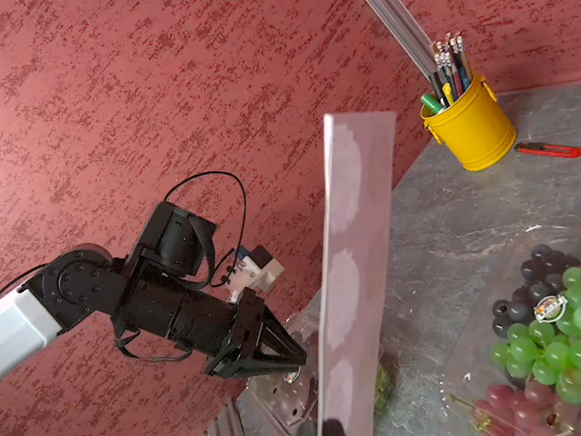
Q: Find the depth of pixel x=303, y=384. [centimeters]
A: It's about 49.8 centimeters away.
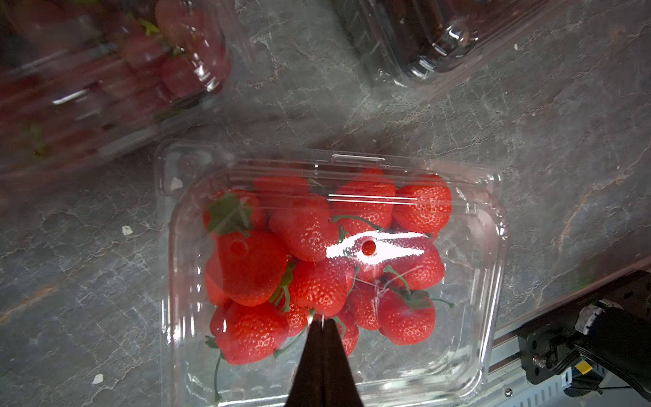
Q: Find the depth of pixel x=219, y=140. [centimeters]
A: It's about 17.7 centimeters away.
